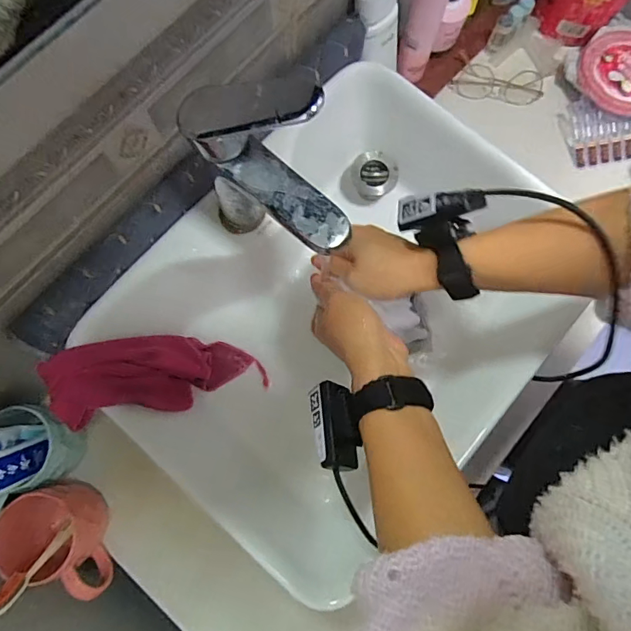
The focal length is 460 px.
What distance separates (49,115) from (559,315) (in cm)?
68.1

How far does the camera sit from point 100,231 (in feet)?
1.391

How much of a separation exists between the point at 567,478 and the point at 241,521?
28.6 centimetres

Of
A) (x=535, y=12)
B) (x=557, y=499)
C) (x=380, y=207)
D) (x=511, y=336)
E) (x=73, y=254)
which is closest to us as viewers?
(x=557, y=499)

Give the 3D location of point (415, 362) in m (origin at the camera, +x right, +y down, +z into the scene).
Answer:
(0.118, 0.056, 0.540)

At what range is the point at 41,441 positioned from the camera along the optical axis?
0.481 m

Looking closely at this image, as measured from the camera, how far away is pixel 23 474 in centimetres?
45.0

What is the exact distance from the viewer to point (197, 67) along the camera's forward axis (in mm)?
383

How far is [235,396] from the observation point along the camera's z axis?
529mm

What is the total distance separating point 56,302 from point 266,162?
23.6 centimetres

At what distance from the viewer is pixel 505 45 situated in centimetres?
67.3

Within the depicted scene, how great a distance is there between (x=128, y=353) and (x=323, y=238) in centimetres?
24.7

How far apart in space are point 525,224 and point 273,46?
29.6 centimetres

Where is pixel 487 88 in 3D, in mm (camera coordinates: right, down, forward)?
(246, -325, 658)

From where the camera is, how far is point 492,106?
66.5 cm

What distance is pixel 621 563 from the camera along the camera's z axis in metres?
0.201

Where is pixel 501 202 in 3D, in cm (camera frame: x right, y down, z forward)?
(21.7, -13.2, 53.5)

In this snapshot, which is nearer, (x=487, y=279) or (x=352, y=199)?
(x=487, y=279)

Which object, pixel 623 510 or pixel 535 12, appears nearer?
pixel 623 510

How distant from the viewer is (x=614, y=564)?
7.93 inches

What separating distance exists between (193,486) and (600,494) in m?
0.334

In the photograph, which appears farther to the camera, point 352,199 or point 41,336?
point 352,199

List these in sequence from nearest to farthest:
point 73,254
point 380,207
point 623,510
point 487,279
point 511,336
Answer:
point 623,510 → point 487,279 → point 73,254 → point 511,336 → point 380,207
